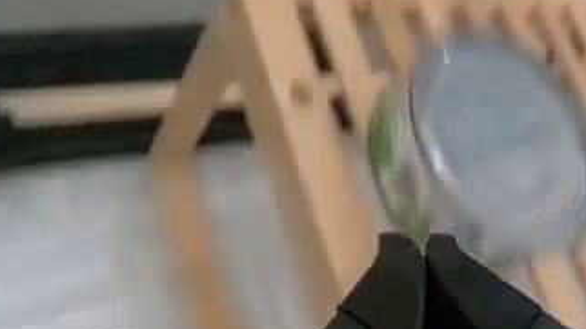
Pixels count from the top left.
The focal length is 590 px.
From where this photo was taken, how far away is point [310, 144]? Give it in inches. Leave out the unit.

7.7

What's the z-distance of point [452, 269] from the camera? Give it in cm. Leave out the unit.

8.6

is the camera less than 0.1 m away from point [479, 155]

no

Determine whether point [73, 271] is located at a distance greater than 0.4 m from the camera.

no

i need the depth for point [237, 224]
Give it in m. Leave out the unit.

0.372

